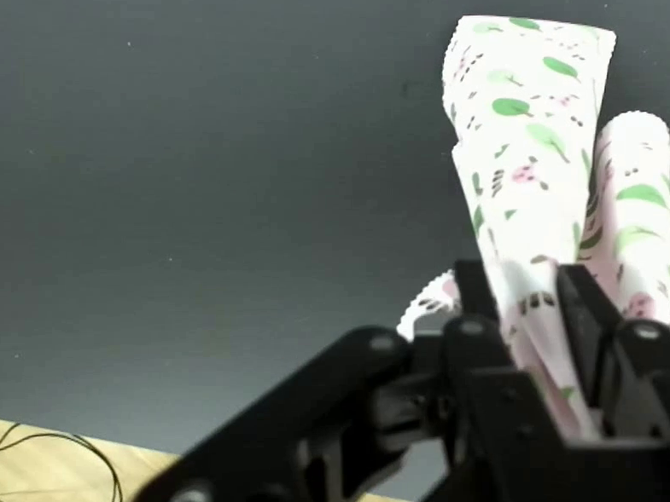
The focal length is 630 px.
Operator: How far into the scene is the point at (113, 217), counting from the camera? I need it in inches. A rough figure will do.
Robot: approx. 18 in
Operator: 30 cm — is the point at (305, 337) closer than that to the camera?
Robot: no
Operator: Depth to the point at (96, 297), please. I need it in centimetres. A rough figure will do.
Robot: approx. 48 cm
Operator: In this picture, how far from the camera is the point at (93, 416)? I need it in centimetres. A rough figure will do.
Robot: approx. 55 cm
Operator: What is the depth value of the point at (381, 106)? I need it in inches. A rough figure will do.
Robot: approx. 14 in
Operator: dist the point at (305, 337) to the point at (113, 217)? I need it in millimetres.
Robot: approx. 155 mm
